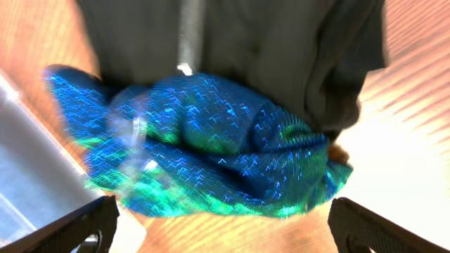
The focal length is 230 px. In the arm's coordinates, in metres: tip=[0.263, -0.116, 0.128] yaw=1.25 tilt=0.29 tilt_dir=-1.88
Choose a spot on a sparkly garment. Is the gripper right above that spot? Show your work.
Sparkly garment: pixel (258, 169)
Spot straight below the gripper: (258, 122)
Error right in the image ≈ 0.006 m
Error up in the image ≈ -0.025 m
Image right, in the arm's axes = (cos(yaw), sin(yaw)) = (cos(1.25), sin(1.25)) = (0.315, 0.949)
Image up, in the arm's axes = (-sin(yaw), cos(yaw)) = (-0.949, 0.315)
Move = error right × image right + error up × image up = 0.006 × (0.315, 0.949) + (-0.025) × (-0.949, 0.315) = (0.026, -0.002) m
New position = tip + move = (0.263, -0.116) + (0.026, -0.002) = (0.289, -0.118) m
Distance to move = √(0.026² + (-0.002)²) = 0.026 m
Lined up (within 0.02 m)? 0.026 ≥ 0.02, so no
